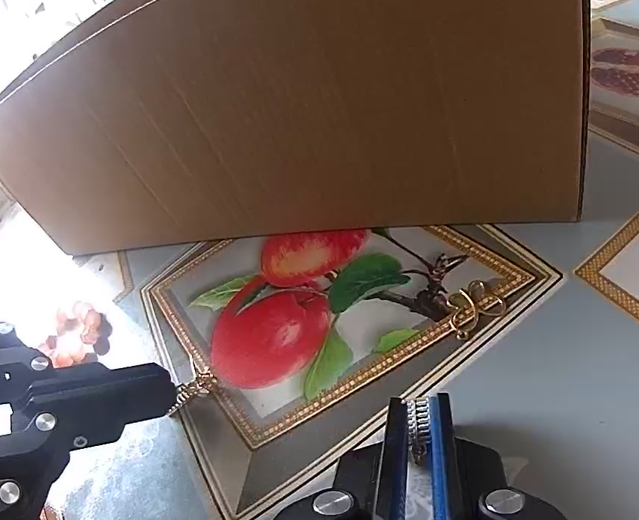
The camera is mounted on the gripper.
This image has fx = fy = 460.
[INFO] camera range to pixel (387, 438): 10 centimetres
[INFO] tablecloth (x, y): (600, 408)
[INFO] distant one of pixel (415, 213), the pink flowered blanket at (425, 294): Pink flowered blanket not visible
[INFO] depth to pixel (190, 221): 20 centimetres
